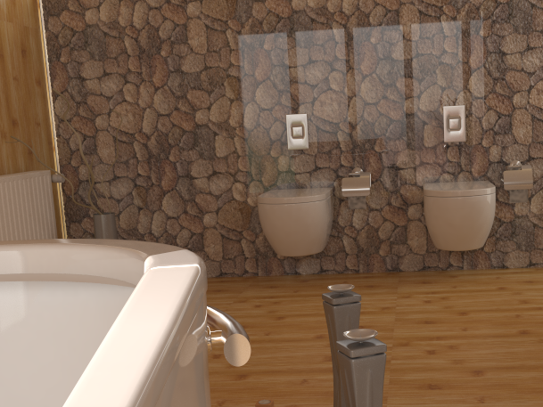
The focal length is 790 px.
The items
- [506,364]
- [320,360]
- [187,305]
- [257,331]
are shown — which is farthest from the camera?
[257,331]

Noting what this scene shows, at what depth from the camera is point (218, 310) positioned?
1.37 m

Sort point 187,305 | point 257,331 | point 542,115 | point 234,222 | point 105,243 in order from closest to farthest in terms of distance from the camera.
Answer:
point 187,305 → point 105,243 → point 257,331 → point 542,115 → point 234,222

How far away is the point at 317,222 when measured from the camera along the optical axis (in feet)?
13.6

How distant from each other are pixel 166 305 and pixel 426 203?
314cm

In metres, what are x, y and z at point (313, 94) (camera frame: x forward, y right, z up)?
(4.48, 0.24, 0.61)

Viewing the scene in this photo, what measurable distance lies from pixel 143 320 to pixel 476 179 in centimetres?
361

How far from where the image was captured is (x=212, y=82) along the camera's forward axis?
4.58m

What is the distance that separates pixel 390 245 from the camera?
4.50m

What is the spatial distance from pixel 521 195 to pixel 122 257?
326 cm

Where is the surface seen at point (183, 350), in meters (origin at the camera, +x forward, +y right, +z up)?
(1.03, -0.11, -0.19)

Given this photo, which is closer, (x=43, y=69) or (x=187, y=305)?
(x=187, y=305)

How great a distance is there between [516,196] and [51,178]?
2.55m

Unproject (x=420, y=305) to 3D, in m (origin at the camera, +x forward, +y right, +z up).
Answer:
(3.70, 0.71, -0.48)

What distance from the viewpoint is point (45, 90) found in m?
4.73

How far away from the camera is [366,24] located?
439 centimetres

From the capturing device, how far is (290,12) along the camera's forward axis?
4.46 m

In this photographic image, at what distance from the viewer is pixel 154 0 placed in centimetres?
459

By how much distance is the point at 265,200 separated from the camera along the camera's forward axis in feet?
13.5

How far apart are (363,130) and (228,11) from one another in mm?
1003

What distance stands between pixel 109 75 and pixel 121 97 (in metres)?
0.14

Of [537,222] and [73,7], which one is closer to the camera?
[537,222]
